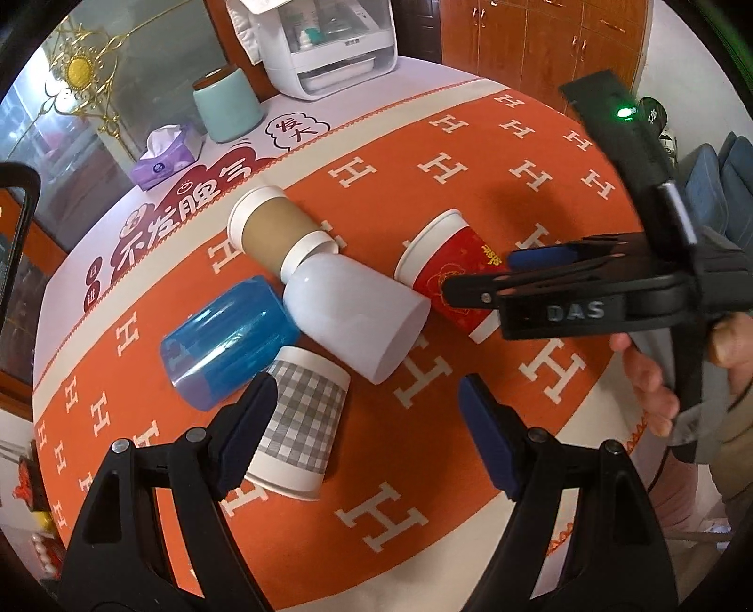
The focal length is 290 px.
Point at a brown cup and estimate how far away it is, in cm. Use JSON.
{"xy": [268, 226], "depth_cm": 21.9}
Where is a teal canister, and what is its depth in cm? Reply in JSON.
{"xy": [231, 111], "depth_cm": 39.1}
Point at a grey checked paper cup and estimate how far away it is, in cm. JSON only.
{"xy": [288, 464], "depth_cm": 13.3}
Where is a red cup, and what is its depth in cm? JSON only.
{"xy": [445, 249], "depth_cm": 18.0}
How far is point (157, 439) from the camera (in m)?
0.199
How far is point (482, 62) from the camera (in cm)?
149.0
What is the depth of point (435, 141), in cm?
34.1
